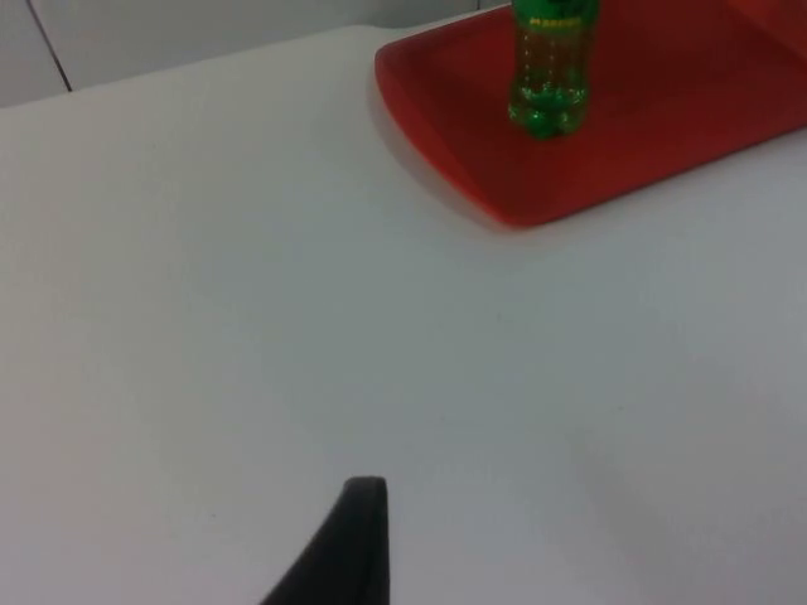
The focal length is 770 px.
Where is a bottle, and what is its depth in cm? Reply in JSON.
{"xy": [552, 28], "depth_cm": 53.7}
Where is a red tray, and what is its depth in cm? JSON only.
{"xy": [694, 85], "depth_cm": 64.9}
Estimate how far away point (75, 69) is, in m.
0.693
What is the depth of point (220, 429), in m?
0.466
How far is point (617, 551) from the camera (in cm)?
40.3
